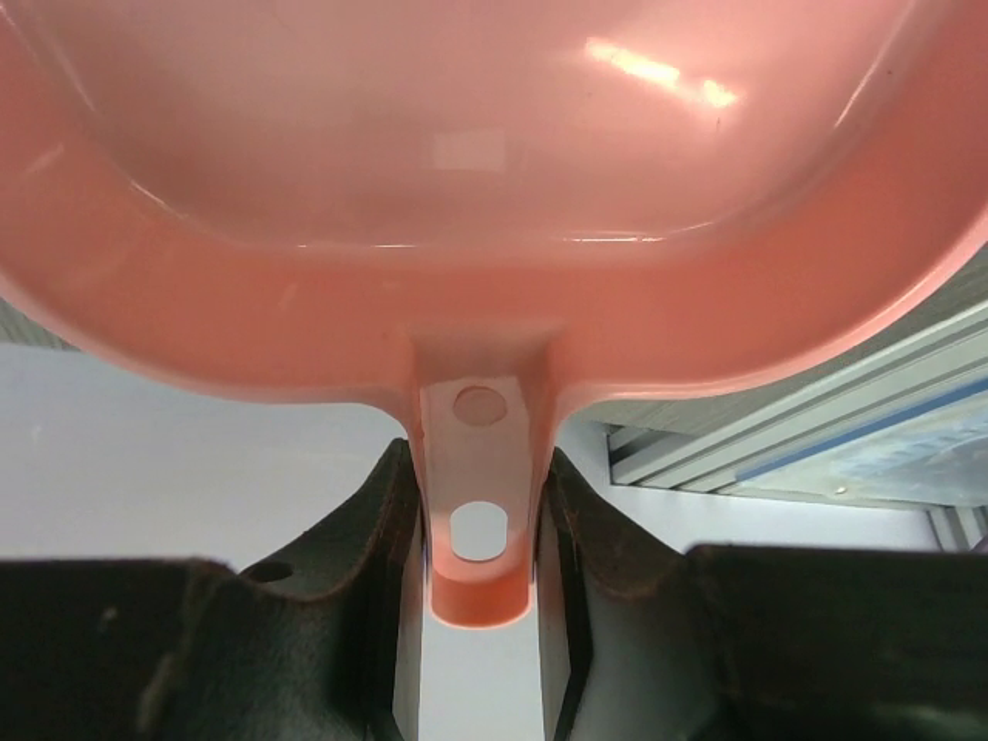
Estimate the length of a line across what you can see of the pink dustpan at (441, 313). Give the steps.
Real size ≈ 12.4 cm
Opposite edges: (28, 313), (902, 313)
Apparent size = 902 - 28 = 874 px
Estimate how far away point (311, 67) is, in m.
0.092
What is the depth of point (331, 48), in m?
0.090
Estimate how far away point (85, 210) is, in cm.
9.4
